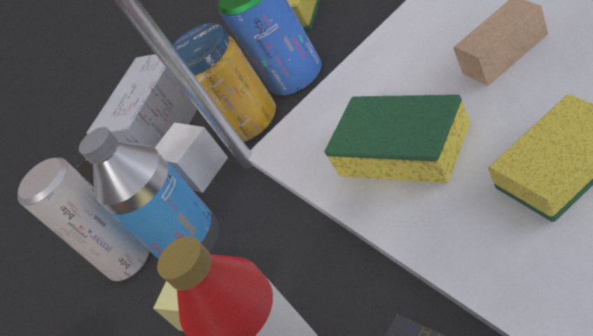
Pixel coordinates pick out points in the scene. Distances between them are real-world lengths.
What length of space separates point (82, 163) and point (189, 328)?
1.520 feet

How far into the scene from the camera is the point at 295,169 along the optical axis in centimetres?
62.3

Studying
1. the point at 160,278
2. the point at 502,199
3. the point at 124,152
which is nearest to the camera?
the point at 502,199

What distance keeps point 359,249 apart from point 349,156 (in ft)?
0.257

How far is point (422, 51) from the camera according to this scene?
653mm

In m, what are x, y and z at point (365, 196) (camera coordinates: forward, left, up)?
(0.560, -0.059, -0.024)

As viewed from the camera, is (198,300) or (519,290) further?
(519,290)

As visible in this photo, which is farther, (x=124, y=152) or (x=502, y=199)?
(x=124, y=152)

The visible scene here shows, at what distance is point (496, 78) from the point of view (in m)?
0.579

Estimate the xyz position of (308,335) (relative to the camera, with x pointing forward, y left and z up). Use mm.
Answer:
(456, -8, -117)

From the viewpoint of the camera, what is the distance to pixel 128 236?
0.625m

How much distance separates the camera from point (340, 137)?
570 mm

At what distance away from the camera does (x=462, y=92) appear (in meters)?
0.590

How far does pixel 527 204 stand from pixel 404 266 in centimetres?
10.2

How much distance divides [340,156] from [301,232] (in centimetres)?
7.7

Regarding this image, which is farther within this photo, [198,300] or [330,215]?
[330,215]

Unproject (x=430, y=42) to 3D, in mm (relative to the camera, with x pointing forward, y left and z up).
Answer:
(656, -134, 126)

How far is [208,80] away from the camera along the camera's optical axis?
25.09 inches

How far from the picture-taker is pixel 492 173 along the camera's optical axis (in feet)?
1.597

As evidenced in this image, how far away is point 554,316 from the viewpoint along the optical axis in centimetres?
41.9

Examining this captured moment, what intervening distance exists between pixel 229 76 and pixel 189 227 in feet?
0.510

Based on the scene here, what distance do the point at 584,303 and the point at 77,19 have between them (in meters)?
0.996

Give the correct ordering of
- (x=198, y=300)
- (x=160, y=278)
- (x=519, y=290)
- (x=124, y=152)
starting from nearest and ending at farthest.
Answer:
(x=198, y=300) → (x=519, y=290) → (x=124, y=152) → (x=160, y=278)
